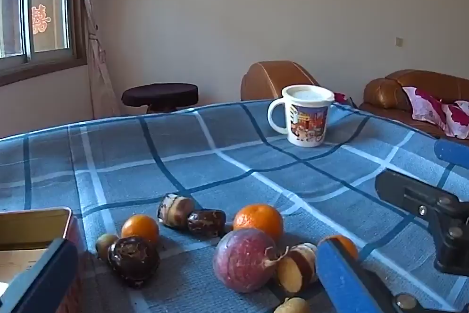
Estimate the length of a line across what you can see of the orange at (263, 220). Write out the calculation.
True span ≈ 4.6 cm
Opposite edges: (237, 213), (283, 226)
Span in pixels = √((283 − 237)² + (226 − 213)²) = 48 px
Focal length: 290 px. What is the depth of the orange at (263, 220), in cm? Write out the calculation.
Distance from the camera = focal length × true span ÷ span in pixels = 290 × 4.6 ÷ 48 = 27.8 cm
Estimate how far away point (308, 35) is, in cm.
231.2
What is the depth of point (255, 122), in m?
0.56
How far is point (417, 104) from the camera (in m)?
1.83
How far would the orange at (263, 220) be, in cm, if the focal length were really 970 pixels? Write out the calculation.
Distance from the camera = focal length × true span ÷ span in pixels = 970 × 4.6 ÷ 48 = 93.0 cm
